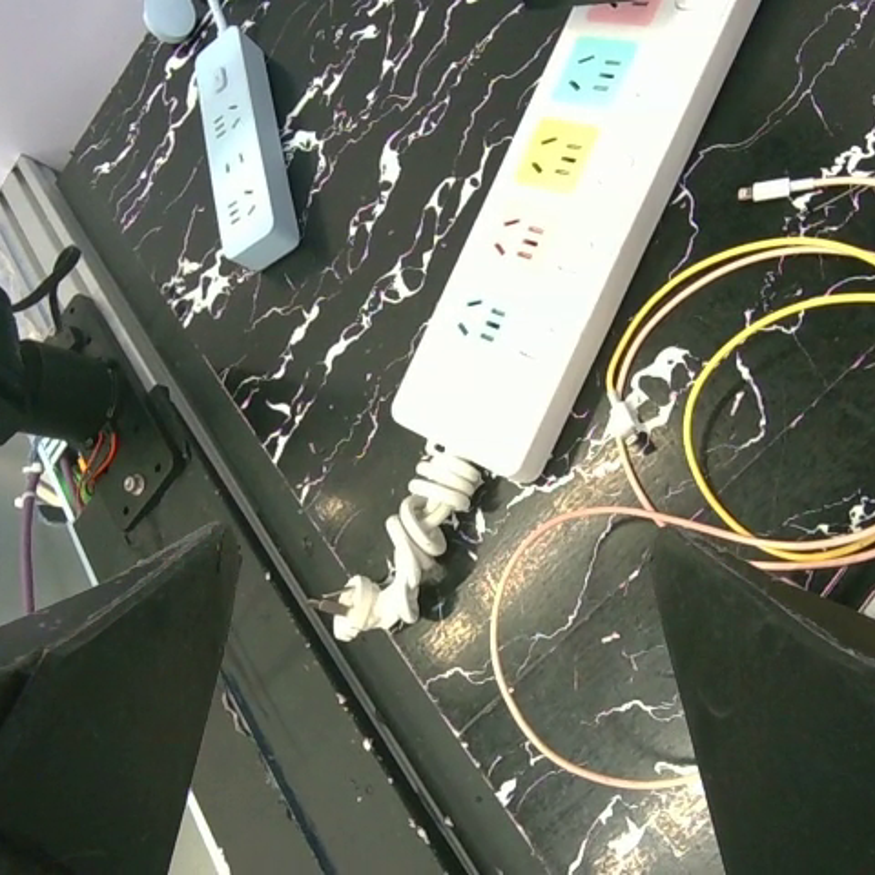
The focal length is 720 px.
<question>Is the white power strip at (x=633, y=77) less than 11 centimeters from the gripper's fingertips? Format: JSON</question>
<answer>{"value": false}</answer>
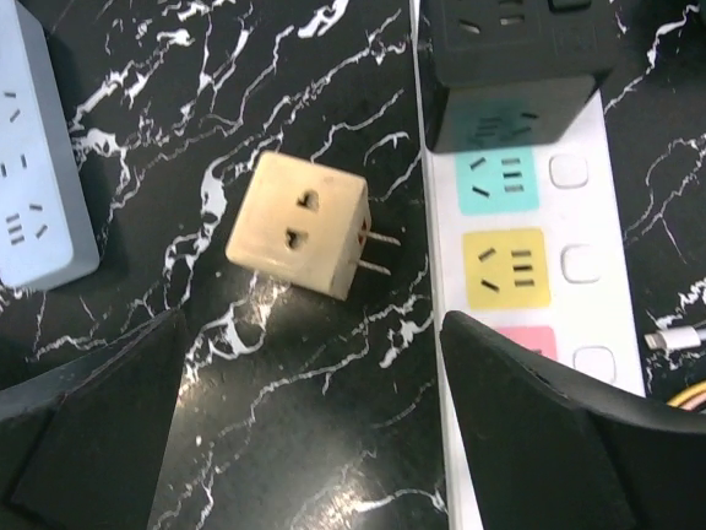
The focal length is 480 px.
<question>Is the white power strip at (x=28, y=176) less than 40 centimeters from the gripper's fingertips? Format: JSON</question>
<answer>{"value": true}</answer>
